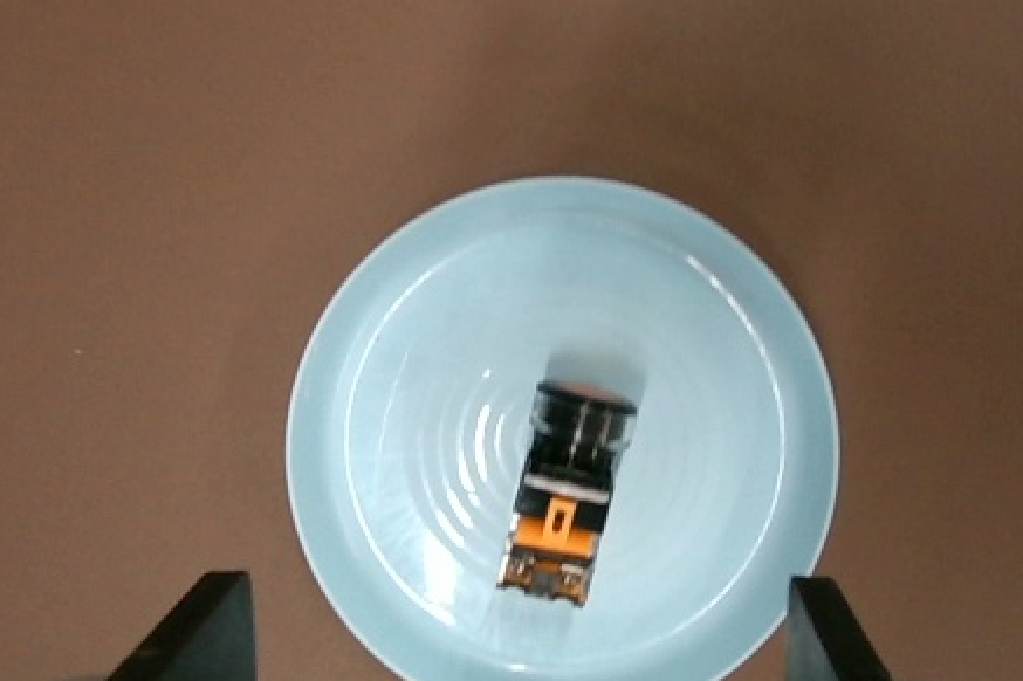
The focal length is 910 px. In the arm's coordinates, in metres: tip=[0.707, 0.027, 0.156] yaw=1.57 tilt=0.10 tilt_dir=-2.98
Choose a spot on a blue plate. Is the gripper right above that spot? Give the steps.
Blue plate: pixel (520, 284)
Spot straight below the gripper: (553, 486)
Error right in the image ≈ -0.012 m
Error up in the image ≈ 0.065 m
Image right, in the arm's axes = (cos(yaw), sin(yaw)) = (cos(1.57), sin(1.57)) = (0.001, 1.000)
Image up, in the arm's axes = (-sin(yaw), cos(yaw)) = (-1.000, 0.001)
Move = error right × image right + error up × image up = -0.012 × (0.001, 1.000) + 0.065 × (-1.000, 0.001) = (-0.065, -0.012) m
New position = tip + move = (0.707, 0.027) + (-0.065, -0.012) = (0.642, 0.015) m
Distance to move = √((-0.065)² + (-0.012)²) = 0.066 m
Lined up (within 0.02 m)? 0.066 ≥ 0.02, so no
